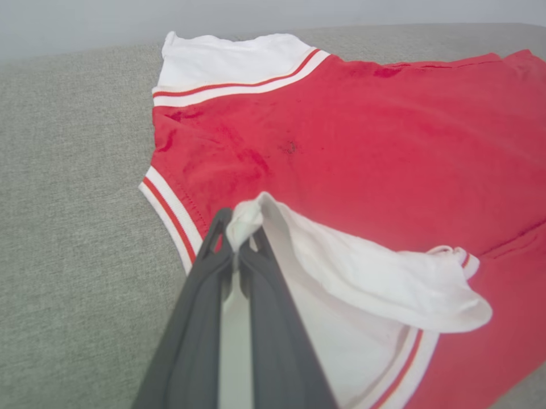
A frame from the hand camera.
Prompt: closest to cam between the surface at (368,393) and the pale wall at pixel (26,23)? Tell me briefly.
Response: Closer: the surface at (368,393)

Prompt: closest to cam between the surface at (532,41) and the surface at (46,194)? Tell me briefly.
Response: Closer: the surface at (46,194)

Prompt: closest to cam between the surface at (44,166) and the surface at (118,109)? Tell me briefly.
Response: Closer: the surface at (44,166)

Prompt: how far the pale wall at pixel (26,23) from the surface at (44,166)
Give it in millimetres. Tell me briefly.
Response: Just about 342 mm.

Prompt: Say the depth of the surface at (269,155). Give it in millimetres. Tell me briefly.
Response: About 197 mm.

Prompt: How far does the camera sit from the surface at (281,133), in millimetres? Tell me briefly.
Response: Somewhere near 210 mm.

